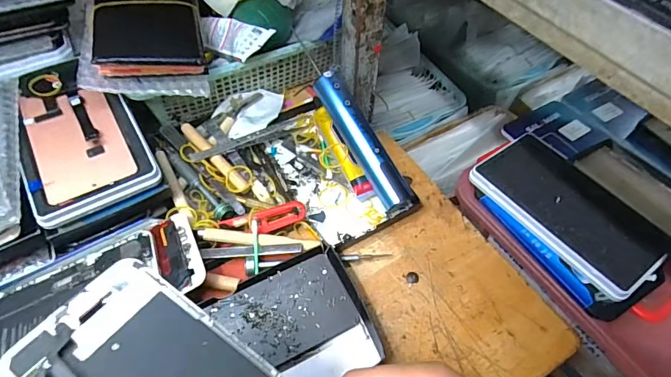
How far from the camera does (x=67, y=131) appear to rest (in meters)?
0.379

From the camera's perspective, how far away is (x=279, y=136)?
461 millimetres

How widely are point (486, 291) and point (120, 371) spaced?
11.22 inches

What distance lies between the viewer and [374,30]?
0.383m

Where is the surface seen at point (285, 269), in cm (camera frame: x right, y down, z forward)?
(-4.2, 6.7, 34.8)

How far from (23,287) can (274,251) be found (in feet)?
0.672

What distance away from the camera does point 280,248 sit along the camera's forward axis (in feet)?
1.180

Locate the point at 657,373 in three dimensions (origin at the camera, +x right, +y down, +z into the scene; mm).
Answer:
(274, 158, 357)

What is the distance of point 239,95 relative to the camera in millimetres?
466

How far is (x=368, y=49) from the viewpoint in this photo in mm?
396

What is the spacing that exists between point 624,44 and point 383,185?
214 mm

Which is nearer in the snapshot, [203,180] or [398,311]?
[398,311]

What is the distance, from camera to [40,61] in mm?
411

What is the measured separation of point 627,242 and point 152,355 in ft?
1.369

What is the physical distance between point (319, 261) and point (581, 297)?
241mm

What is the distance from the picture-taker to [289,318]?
0.325 m

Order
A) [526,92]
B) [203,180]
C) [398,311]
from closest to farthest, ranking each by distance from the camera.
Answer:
[398,311], [203,180], [526,92]

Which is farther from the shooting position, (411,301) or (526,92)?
(526,92)

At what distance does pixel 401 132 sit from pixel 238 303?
36.3 centimetres

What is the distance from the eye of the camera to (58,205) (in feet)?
1.106

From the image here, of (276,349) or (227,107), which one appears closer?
(276,349)

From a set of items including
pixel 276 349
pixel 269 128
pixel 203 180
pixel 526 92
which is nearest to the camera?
pixel 276 349

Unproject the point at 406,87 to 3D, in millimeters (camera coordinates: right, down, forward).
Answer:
(113, -161, 667)
